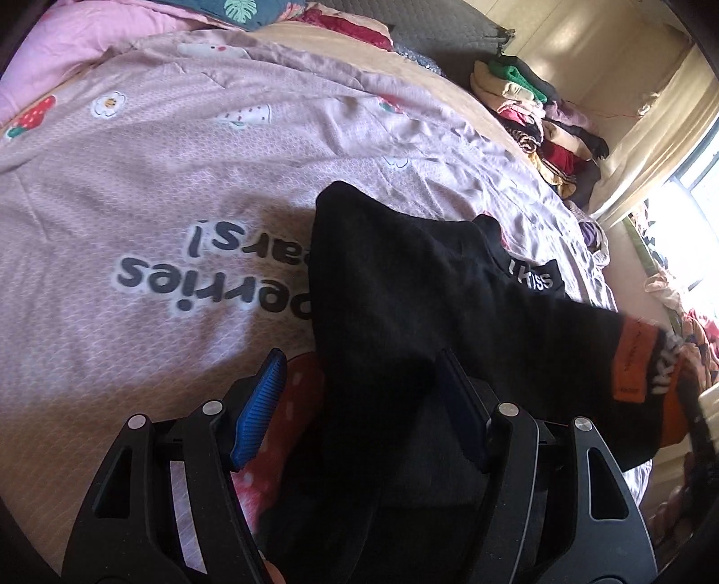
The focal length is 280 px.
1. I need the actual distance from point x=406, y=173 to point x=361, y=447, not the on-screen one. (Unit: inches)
9.0
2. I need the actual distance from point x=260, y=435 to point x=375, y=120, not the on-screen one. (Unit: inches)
13.2
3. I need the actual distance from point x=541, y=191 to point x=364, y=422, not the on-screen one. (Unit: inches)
26.0
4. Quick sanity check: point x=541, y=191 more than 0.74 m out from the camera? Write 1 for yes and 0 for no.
0
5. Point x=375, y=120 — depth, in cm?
29.5
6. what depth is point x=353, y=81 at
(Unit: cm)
32.5
